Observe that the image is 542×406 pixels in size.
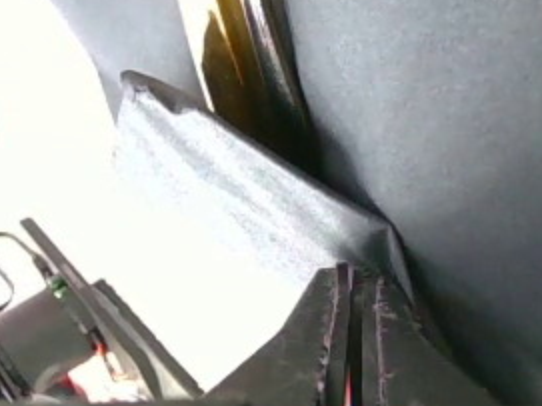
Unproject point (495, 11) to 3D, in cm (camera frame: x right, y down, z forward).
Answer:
(2.5, -2.2, 8.6)

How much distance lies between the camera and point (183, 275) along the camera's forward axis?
0.950 feet

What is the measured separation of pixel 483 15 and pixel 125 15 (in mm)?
120

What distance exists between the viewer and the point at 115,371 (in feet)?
2.040

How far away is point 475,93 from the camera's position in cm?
9.7

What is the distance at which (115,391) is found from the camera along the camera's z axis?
0.648 meters

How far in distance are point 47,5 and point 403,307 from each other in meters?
0.177

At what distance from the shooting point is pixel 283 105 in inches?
5.54

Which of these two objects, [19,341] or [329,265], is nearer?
[329,265]

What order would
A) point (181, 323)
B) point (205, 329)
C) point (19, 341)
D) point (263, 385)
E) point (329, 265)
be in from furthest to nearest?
1. point (19, 341)
2. point (181, 323)
3. point (205, 329)
4. point (329, 265)
5. point (263, 385)

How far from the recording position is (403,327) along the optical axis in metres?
0.109

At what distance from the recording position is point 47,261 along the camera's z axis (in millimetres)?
627

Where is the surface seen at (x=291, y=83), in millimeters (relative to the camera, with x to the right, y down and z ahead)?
(4, -21, 135)

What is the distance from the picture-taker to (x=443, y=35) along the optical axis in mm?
96

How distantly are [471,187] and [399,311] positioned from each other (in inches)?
0.88

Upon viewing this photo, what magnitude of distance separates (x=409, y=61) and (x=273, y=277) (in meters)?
0.088

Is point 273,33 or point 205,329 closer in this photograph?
point 273,33

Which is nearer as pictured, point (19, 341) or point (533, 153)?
point (533, 153)

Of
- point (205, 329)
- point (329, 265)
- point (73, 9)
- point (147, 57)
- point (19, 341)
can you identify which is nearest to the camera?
point (329, 265)

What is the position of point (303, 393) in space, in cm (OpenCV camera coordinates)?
(0.4, 2.1, 8.6)

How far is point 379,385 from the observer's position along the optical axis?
3.54 inches

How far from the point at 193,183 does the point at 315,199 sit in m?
0.044

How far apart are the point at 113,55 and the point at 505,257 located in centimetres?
13.7
